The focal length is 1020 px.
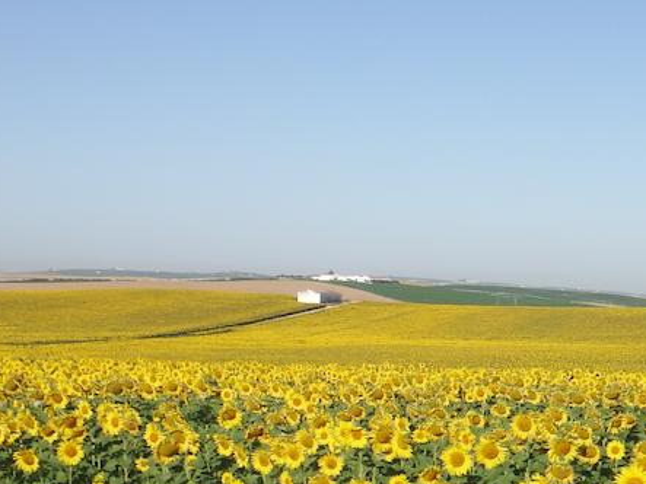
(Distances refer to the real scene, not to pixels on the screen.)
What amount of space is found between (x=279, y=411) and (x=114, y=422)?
1.72 meters

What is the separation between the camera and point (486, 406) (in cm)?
1230

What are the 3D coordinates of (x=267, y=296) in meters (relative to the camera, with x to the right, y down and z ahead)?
(-4.12, 4.23, 77.48)

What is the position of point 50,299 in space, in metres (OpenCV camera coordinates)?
(-16.76, 3.66, 64.14)

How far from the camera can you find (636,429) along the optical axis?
933 cm

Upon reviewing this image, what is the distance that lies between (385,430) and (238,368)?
36.5 ft

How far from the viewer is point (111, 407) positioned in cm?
965

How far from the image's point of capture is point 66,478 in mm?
8059

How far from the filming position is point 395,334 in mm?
55619

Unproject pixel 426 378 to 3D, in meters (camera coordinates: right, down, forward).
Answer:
(1.72, 2.27, 16.66)

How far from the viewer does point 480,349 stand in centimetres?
4189

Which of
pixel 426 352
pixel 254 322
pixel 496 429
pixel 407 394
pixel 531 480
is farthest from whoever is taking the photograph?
pixel 254 322

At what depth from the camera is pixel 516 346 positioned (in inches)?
1755

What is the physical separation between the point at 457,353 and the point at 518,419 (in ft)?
101

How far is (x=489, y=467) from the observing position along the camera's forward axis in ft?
23.1

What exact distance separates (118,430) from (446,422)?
290cm

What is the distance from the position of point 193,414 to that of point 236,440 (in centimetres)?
157

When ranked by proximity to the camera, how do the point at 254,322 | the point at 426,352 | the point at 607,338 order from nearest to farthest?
the point at 426,352
the point at 607,338
the point at 254,322

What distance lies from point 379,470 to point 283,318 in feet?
191

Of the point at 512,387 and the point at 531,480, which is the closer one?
the point at 531,480

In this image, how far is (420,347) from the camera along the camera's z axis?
43495 mm

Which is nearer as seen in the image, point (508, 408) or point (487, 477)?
point (487, 477)

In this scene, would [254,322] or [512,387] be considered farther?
[254,322]
